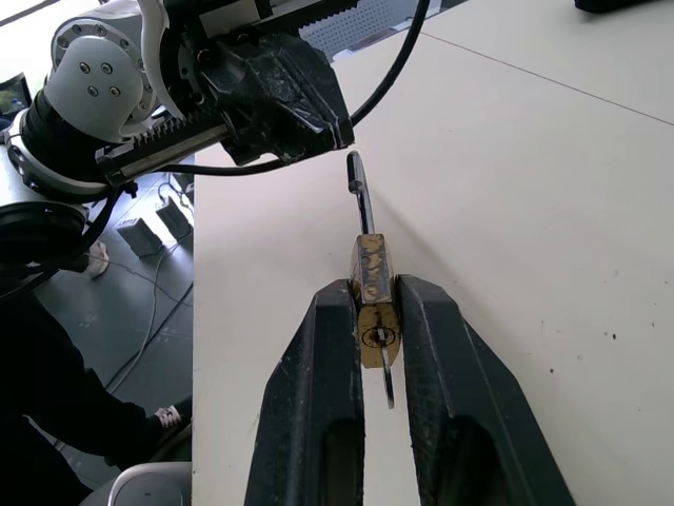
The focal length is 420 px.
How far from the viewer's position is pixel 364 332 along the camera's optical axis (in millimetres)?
94

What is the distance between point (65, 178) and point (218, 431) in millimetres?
173

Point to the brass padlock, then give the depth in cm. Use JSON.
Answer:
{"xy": [371, 276], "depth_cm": 9.8}

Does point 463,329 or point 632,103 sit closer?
point 463,329

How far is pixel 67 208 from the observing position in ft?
0.847

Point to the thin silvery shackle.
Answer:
(360, 201)

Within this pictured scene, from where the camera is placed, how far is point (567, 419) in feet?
0.586

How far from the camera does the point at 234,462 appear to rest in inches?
8.75

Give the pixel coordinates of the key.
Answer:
[389, 389]

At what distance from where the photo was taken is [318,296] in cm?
8.7

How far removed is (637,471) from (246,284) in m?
0.254

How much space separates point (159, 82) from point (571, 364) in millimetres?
217

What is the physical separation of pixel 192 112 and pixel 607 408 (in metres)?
0.211

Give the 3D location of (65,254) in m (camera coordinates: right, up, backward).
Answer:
(-0.173, -0.001, -0.265)

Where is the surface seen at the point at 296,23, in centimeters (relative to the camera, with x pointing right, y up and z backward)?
(-1.3, 8.2, -14.8)

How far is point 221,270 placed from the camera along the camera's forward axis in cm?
34.8

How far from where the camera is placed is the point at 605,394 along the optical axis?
180 mm

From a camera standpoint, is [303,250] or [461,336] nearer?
[461,336]

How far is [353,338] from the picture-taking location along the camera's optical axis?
0.071 metres
